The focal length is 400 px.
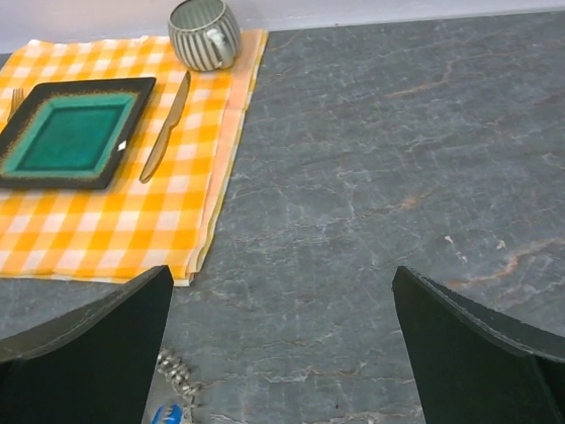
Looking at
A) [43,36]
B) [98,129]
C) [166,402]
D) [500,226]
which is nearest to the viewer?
[166,402]

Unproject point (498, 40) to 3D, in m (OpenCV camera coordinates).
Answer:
(0.295, -0.233, 0.535)

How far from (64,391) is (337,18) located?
2.163ft

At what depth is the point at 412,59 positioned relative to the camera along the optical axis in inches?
21.39

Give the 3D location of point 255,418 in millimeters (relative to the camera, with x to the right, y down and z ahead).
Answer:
(-23, 172, 325)

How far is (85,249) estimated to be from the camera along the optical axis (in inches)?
17.53

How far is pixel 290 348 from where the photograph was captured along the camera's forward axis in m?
0.353

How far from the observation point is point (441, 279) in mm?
364

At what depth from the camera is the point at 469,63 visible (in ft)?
1.708

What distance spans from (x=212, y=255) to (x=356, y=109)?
0.848ft

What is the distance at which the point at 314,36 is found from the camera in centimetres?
61.0

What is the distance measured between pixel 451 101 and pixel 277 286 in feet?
1.034

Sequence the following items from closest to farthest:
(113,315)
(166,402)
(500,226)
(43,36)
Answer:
(113,315)
(166,402)
(500,226)
(43,36)

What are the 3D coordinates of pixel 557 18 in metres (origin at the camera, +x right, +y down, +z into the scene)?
(0.379, -0.266, 0.541)

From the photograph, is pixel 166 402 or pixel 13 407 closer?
pixel 13 407

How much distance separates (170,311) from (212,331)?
0.052 m

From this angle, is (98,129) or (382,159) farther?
(98,129)

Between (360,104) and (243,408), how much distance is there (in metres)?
0.377

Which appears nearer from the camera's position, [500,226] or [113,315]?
[113,315]

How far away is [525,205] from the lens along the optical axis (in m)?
0.392

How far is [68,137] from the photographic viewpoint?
0.554 metres

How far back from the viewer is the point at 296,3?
62.7 centimetres

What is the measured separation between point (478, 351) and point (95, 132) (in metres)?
0.573
